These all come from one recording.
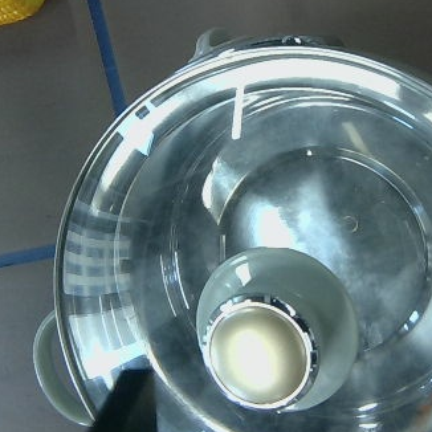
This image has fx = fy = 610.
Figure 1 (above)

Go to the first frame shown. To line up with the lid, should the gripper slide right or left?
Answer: left
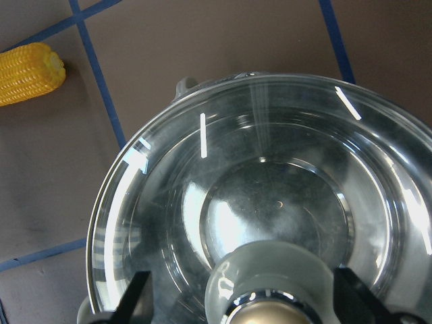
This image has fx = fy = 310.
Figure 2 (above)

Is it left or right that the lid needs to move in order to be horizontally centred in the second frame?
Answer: left
